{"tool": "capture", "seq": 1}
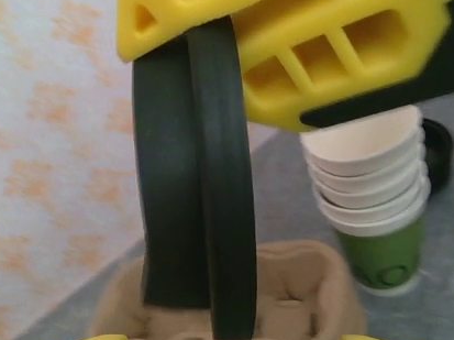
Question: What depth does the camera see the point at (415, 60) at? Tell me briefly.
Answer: The point at (415, 60) sits 0.079 meters from the camera.

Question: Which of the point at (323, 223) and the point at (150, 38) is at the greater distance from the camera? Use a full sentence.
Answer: Looking at the point at (323, 223) and the point at (150, 38), the one further back is the point at (323, 223).

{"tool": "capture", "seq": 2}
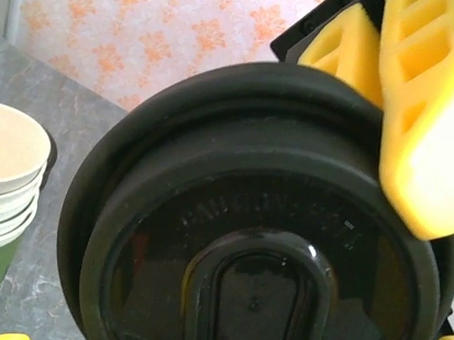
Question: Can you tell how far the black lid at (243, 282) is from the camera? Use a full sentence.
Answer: The distance from the camera to the black lid at (243, 282) is 0.085 meters.

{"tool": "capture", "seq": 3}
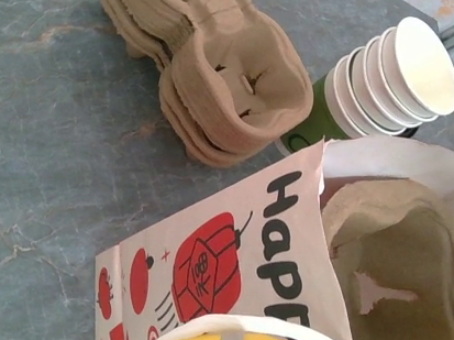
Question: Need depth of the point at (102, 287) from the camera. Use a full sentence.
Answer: From where the picture was taken, the point at (102, 287) is about 0.302 meters away.

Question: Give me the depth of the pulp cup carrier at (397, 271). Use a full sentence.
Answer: The pulp cup carrier at (397, 271) is at a depth of 0.208 meters.

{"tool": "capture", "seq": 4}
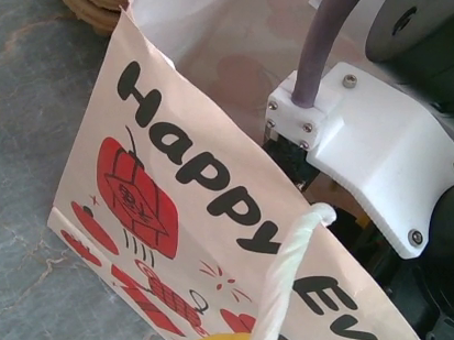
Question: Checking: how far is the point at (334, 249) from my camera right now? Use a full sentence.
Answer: The point at (334, 249) lies at roughly 0.122 meters from the camera.

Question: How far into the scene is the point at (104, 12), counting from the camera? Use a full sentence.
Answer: Measured from the camera, the point at (104, 12) is 0.334 meters away.

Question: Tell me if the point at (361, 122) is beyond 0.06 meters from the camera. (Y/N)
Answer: Y.

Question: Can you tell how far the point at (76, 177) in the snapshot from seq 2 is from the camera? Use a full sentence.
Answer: The distance between the lens and the point at (76, 177) in the snapshot from seq 2 is 0.088 meters.

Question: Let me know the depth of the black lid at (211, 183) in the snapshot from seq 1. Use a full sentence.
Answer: The distance between the lens and the black lid at (211, 183) in the snapshot from seq 1 is 0.076 meters.

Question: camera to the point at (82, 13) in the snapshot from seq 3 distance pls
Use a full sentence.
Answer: The point at (82, 13) in the snapshot from seq 3 is at a depth of 0.398 meters.

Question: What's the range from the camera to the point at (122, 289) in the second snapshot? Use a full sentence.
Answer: The range from the camera to the point at (122, 289) in the second snapshot is 0.086 meters.

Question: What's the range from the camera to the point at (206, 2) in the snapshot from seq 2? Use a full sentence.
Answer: The point at (206, 2) in the snapshot from seq 2 has a depth from the camera of 0.655 meters.

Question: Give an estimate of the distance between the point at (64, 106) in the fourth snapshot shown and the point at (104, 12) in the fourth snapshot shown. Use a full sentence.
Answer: The vector from the point at (64, 106) in the fourth snapshot shown to the point at (104, 12) in the fourth snapshot shown has a length of 0.082 meters.

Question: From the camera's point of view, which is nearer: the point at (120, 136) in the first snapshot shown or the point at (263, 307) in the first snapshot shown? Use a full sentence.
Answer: Comparing the point at (120, 136) in the first snapshot shown and the point at (263, 307) in the first snapshot shown, the smaller distance from the camera belongs to the point at (263, 307) in the first snapshot shown.

